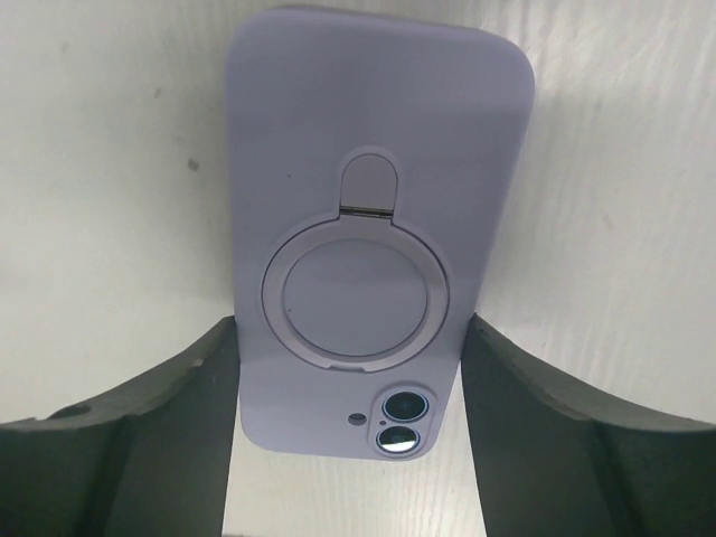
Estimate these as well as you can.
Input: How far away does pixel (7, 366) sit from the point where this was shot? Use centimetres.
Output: approx. 19.0cm
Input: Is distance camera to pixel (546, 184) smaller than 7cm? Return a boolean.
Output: false
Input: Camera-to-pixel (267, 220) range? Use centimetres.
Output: approx. 11.7cm
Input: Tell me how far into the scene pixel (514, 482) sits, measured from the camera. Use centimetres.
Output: approx. 9.4cm
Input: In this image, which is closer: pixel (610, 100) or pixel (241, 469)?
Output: pixel (610, 100)
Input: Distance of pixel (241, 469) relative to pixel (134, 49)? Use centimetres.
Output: approx. 18.6cm
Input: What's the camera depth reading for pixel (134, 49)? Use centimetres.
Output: approx. 12.4cm
